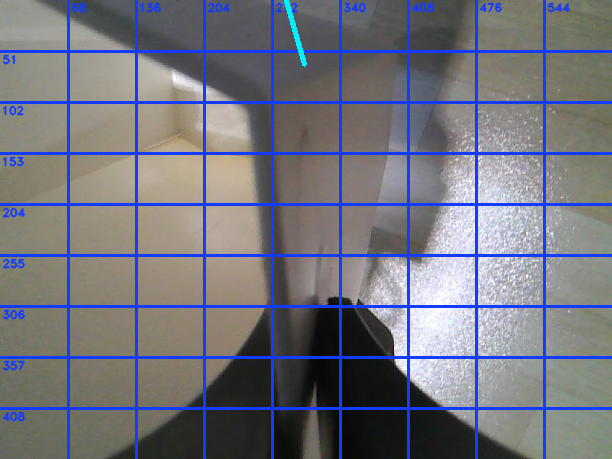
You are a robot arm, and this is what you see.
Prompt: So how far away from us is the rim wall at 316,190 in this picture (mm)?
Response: ~88mm.

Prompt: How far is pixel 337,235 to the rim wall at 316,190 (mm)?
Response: ~36mm.

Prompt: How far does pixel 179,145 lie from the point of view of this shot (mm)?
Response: ~661mm.

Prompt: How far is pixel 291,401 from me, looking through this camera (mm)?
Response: ~72mm.

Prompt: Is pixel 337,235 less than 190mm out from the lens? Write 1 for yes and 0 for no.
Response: 1

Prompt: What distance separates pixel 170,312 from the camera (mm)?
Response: ~299mm.

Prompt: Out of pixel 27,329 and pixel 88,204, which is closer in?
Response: Pixel 27,329.

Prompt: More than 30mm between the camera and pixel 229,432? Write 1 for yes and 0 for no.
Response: 1

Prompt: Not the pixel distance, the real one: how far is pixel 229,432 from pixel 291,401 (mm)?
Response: ~12mm.

